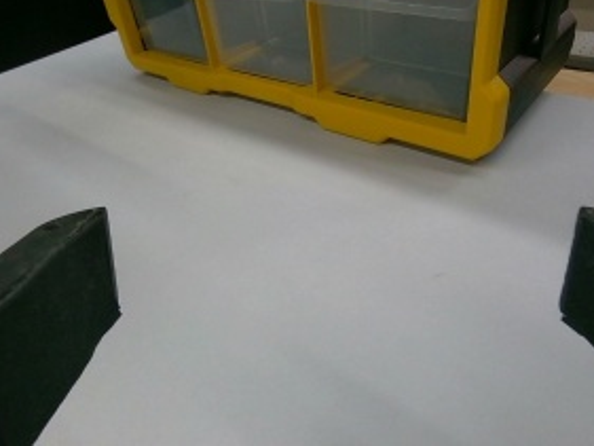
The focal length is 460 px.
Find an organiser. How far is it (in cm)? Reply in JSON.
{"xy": [324, 34], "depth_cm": 31.8}
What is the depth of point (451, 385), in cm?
17.1
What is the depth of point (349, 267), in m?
0.228
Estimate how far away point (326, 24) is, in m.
0.312
